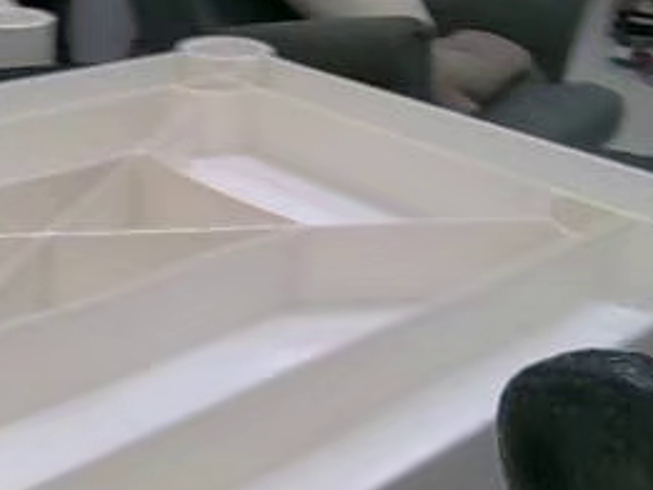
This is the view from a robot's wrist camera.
- What's the depth to the spot at (x=574, y=246)? Tell me briefly.
- Roughly 30.2 centimeters.
- Depth to the spot at (x=509, y=471), please. Tell me briefly.
- Maybe 10.8 centimeters.
- What's the z-distance of the spot at (x=626, y=388) from the camera? Tell me briefly.
- Depth: 9.0 centimeters.
- Give me the range from the camera to the spot at (x=596, y=488). Tell me briefly.
- Its depth is about 9.1 centimeters.
- Measure the straight-line distance from the spot at (x=596, y=488) to the spot at (x=509, y=471). Tell me briefly.
- Just about 1.8 centimeters.
